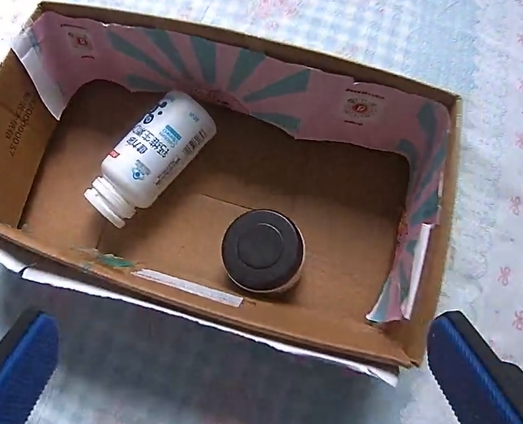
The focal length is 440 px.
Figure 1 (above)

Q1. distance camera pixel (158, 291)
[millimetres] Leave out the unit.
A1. 224

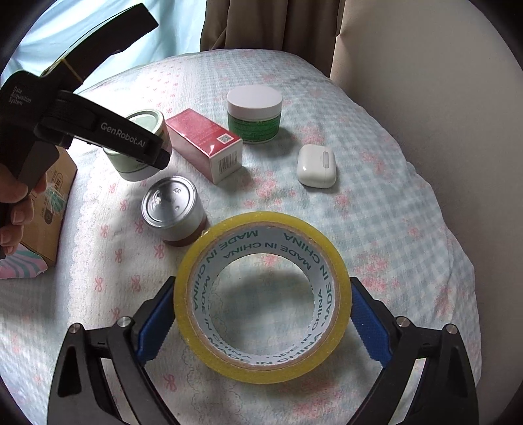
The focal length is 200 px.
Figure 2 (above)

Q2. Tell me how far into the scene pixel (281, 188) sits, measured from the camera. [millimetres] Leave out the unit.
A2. 206

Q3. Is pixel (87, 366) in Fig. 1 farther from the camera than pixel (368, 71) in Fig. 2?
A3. No.

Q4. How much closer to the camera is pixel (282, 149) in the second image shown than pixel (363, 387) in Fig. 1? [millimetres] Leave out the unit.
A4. 62

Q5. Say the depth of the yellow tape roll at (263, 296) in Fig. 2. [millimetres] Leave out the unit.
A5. 153

